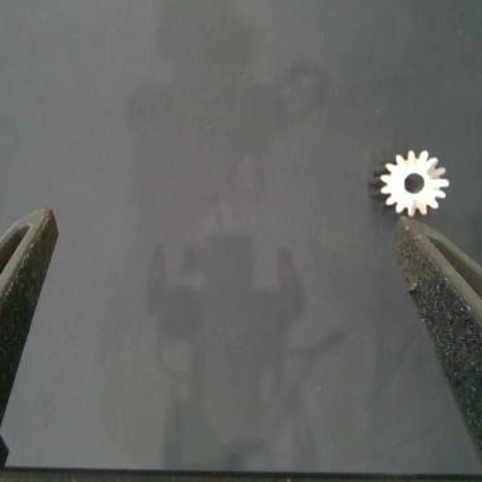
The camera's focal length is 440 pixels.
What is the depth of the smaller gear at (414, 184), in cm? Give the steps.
True span: about 4.8 cm
Opposite edges: (382, 184), (447, 184)
Span in the image = 447 - 382 = 65 px
Depth = focal length * true span / span in the image = 440 * 4.8 / 65 = 32.5 cm
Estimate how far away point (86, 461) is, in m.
0.400
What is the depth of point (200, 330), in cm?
38.6
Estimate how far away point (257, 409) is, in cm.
38.4
